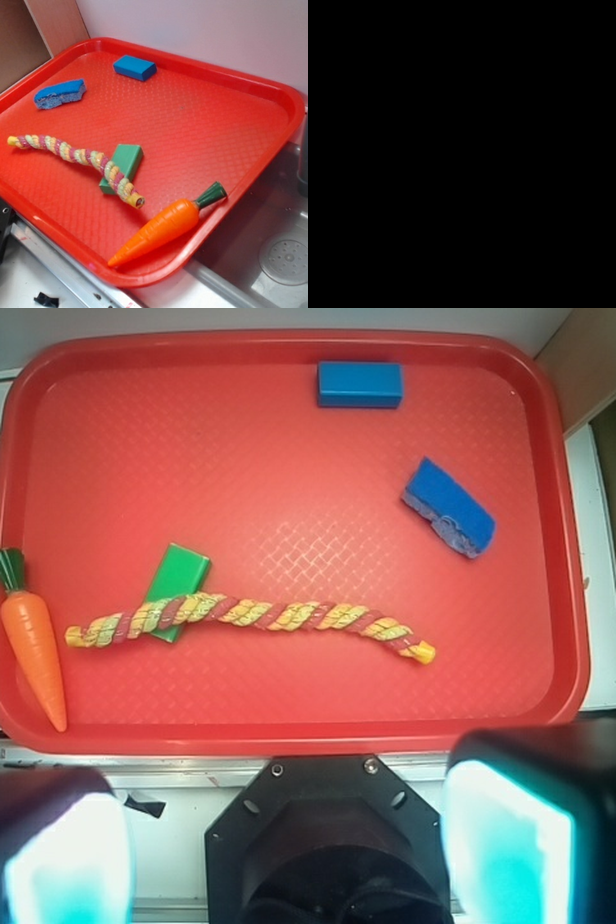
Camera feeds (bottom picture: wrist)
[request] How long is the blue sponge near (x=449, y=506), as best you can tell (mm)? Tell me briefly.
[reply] Estimated 70 mm.
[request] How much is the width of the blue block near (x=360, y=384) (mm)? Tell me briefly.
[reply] The blue block near (x=360, y=384): about 33 mm.
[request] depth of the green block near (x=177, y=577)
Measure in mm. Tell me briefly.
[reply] Estimated at 274 mm.
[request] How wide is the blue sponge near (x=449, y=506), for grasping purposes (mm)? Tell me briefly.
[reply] About 31 mm across.
